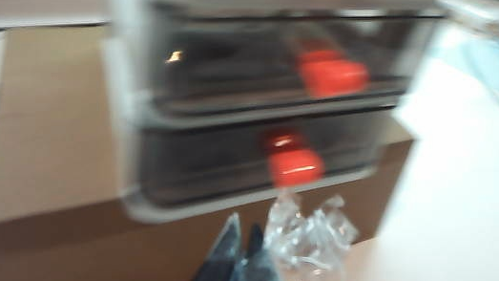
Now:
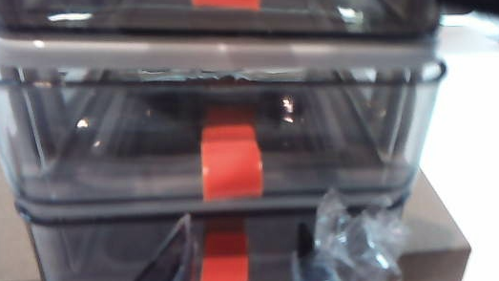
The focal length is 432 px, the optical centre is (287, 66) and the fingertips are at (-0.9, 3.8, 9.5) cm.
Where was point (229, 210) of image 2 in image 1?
[305, 113]
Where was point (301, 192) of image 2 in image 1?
[346, 101]
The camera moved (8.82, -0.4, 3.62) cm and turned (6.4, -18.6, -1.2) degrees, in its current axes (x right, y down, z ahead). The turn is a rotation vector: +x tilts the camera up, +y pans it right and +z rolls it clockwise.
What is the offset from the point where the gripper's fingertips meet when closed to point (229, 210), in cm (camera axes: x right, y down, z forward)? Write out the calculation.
In image 1: (305, 113)
Lens distortion: small
Corrected for the turn = (305, 113) rotated by (-6.4, 18.6, 1.2) degrees = (453, 170)
Disparity in x = 453 - 229 = 224 px
Pixels from centre = 453 - 287 = 166 px
Depth = (focal length * move right - pixels from centre * move ahead) / disparity = (432 * 8.82 - 166 * 3.62) / 224 = (3810.24 - 600.92) / 224 = 3209.32 / 224 = 14.3 cm
Right of the camera = (x - centre x) * depth / focal length = (229 - 287) * 14.3 / 432 = -1.9 cm
Down from the camera = (y - centre y) * depth / focal length = (210 - 66) * 14.3 / 432 = 4.8 cm
From the fingertips = (right, down, depth) - fingertips = (-1.9, 4.8, 14.3) - (-0.9, 3.8, 9.5) = (-1.0, 1.0, 4.8) cm
Is that point where the fingertips would close? no
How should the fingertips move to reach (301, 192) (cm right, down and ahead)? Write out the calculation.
In image 1: (346, 101)
Lens distortion: small
Corrected for the turn = (346, 101) rotated by (-6.4, 18.6, 1.2) degrees = (502, 160)
Disparity in x = 502 - 301 = 201 px
Pixels from centre = 502 - 287 = 215 px
Depth = (focal length * move right - pixels from centre * move ahead) / disparity = (432 * 8.82 - 215 * 3.62) / 201 = (3810.24 - 778.3) / 201 = 3031.94 / 201 = 15.1 cm
Right of the camera = (x - centre x) * depth / focal length = (301 - 287) * 15.1 / 432 = 0.5 cm
Down from the camera = (y - centre y) * depth / focal length = (192 - 66) * 15.1 / 432 = 4.4 cm
From the fingertips = (right, down, depth) - fingertips = (0.5, 4.4, 15.1) - (-0.9, 3.8, 9.5) = (1.4, 0.6, 5.6) cm
Is that point where the fingertips would close? no
